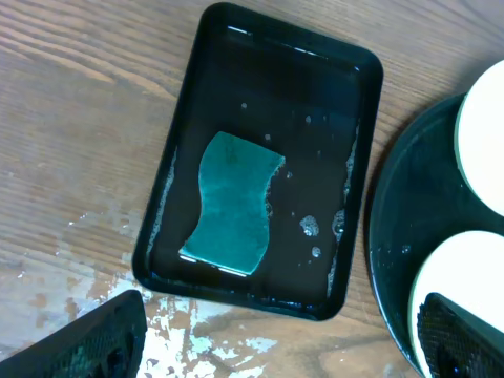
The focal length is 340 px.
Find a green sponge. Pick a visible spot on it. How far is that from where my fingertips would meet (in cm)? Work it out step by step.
Where the fingertips would meet: pixel (280, 310), depth ≈ 9.5 cm
Green sponge: pixel (228, 242), depth ≈ 31.9 cm
Forward = object depth − fingertip depth = 31.9 − 9.5 = 22.4 cm
Right of the fingertips ≈ -5.1 cm
Down from the fingertips ≈ 1.5 cm
Distance = √(forward² + right² + down²) = √(22.4² + (-5.1)² + 1.5²) = 23.0 cm
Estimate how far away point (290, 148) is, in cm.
35.0
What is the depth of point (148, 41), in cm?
34.0
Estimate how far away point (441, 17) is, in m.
0.420
